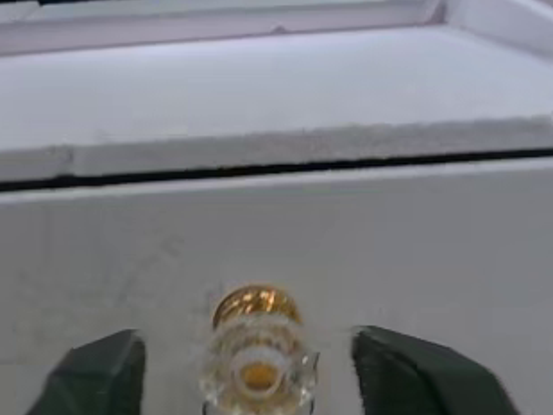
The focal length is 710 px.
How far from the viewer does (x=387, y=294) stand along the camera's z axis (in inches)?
4.67

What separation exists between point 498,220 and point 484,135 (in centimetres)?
1.4

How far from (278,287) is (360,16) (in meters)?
0.14

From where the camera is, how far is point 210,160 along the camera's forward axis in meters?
0.11

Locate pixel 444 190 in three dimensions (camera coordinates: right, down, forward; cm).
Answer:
(2.6, -0.2, 11.5)

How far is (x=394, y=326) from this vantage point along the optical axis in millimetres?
120

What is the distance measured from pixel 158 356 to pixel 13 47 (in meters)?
0.15

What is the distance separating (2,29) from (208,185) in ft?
0.50

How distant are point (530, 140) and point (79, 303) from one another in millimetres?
76

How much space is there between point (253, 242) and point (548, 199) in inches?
1.84

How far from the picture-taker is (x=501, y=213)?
0.12 m

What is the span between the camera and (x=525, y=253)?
11.9 centimetres

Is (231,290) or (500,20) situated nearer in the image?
(231,290)

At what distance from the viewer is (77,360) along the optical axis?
80mm

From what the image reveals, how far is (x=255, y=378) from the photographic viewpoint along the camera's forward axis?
0.11 m

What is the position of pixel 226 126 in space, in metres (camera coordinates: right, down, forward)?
(-0.009, -0.013, 0.117)

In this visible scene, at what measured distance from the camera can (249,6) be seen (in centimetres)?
23.0

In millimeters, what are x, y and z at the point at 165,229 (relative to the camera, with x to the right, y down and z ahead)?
(-18, 3, 112)

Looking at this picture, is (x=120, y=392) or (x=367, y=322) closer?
(x=120, y=392)

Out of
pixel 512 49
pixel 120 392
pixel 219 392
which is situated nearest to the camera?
pixel 120 392

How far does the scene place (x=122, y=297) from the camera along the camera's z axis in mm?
115

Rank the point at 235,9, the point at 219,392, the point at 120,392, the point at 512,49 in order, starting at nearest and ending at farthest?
the point at 120,392
the point at 219,392
the point at 512,49
the point at 235,9
